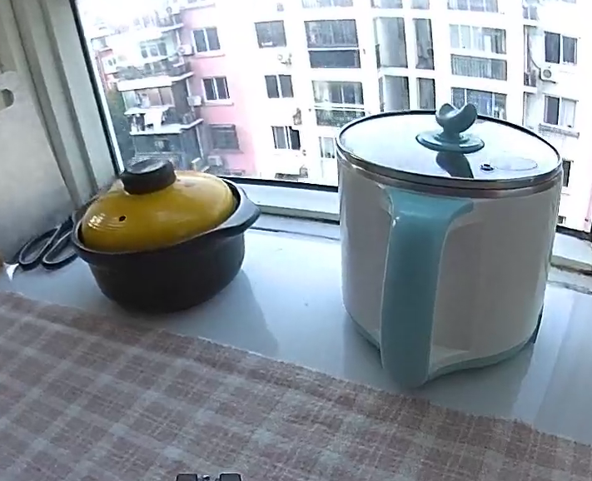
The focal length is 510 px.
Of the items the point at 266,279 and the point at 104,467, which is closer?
the point at 104,467

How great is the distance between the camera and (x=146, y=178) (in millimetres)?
442

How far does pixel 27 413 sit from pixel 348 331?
27.0 cm

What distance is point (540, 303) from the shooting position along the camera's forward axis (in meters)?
0.368

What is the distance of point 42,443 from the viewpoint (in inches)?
12.54

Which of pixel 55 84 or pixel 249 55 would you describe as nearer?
pixel 249 55

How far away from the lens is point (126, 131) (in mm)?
697

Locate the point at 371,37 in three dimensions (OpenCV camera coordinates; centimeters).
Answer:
(8.4, -21.4, 50.5)

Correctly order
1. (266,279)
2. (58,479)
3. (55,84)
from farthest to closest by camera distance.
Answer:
(55,84) → (266,279) → (58,479)

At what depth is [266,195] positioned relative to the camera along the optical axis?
24.31 inches

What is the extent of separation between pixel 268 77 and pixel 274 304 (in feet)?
0.897

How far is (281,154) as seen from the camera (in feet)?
2.033

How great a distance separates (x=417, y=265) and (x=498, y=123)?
195 mm

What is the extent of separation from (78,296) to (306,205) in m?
0.270

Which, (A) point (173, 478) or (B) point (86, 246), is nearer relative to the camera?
(A) point (173, 478)

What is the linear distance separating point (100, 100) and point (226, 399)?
50.7 cm

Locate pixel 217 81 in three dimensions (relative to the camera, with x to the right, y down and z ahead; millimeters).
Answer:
(-88, -198, 604)

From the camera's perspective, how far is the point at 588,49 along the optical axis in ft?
1.350

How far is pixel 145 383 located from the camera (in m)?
0.370

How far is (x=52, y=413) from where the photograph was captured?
345 mm

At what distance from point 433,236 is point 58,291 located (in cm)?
40.8

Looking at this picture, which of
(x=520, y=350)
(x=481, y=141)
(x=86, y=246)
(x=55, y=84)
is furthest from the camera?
(x=55, y=84)

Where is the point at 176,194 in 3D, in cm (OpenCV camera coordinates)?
(-10.4, -4.3, 44.6)
